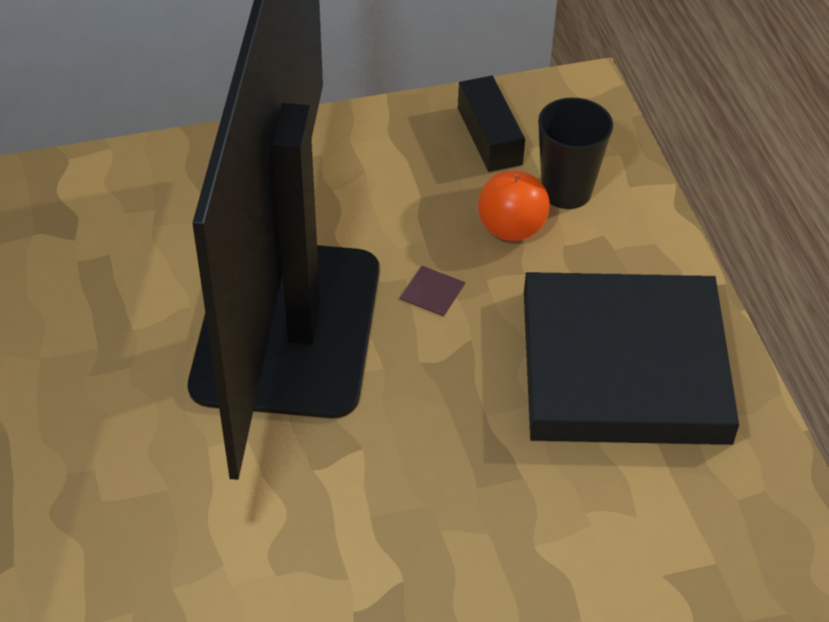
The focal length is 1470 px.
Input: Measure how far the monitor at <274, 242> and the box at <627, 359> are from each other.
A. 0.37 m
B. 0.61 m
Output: A.
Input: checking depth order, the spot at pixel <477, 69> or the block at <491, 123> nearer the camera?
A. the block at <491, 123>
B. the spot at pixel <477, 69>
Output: A.
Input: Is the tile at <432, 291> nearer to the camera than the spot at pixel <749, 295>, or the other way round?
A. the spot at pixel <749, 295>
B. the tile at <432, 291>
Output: B.
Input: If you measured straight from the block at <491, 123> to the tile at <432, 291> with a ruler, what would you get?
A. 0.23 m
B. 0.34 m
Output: A.
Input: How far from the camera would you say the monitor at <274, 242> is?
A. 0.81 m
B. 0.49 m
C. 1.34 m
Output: C.
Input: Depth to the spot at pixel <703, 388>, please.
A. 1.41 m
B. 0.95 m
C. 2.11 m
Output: A.
